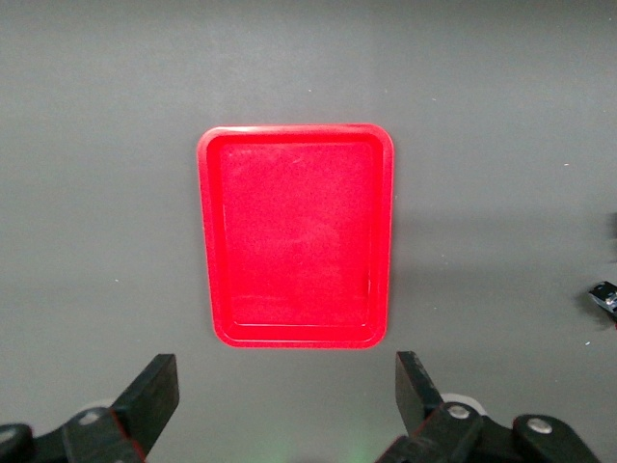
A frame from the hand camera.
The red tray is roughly 26.4 cm across.
